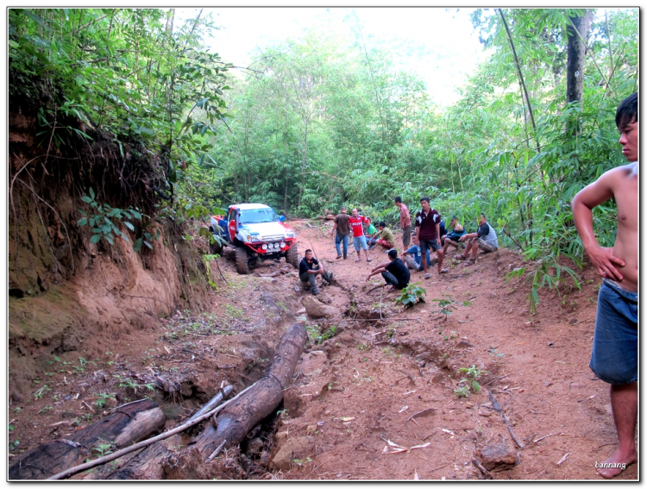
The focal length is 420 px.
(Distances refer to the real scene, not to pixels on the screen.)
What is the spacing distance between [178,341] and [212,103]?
3.10 m

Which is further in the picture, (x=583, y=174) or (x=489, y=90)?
(x=489, y=90)

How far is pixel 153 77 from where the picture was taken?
220 inches

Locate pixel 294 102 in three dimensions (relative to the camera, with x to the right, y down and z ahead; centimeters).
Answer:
(-160, -789, 2306)

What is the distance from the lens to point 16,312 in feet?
13.2

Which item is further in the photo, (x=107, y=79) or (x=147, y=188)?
(x=147, y=188)

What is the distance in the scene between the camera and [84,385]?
158 inches

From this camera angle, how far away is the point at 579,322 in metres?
4.81

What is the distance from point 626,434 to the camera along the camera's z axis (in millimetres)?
2271

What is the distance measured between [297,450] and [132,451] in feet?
4.26

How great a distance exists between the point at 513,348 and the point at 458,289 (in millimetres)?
3637

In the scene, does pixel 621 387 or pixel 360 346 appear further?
pixel 360 346

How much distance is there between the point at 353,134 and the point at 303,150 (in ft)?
12.8

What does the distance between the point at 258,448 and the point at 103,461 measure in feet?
4.73

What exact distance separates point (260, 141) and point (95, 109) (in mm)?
19935

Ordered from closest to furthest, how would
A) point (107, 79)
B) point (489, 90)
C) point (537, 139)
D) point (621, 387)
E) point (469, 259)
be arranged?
point (621, 387) < point (107, 79) < point (537, 139) < point (469, 259) < point (489, 90)

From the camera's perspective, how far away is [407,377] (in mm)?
4477

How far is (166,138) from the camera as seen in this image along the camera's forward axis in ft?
19.6

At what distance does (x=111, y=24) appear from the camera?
15.1ft

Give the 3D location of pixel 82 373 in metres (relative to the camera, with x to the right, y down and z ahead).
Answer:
(-2.43, 1.30, 4.20)

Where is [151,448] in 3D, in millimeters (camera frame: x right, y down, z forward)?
(-1362, 1611, 3293)

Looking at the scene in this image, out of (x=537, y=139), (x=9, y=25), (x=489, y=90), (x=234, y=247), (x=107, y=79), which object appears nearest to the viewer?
(x=9, y=25)

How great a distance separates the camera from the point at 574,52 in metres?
5.88
